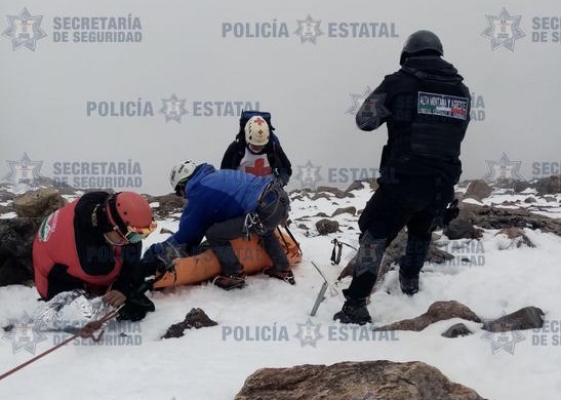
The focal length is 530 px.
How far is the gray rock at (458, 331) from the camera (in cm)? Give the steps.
Endpoints: (441, 335), (469, 330)
Real span ≈ 22.6 cm
Span in pixels = sqrt((469 - 441)^2 + (335 - 330)^2) = 28 px
Depth = focal length * real span / span in pixels = 530 * 22.6 / 28 = 427.8 cm
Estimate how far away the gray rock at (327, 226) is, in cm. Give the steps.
Endpoints: (315, 225), (339, 225)
Real span ≈ 40.6 cm
Span in pixels = 339 - 315 = 24 px
Depth = focal length * real span / span in pixels = 530 * 40.6 / 24 = 896.6 cm
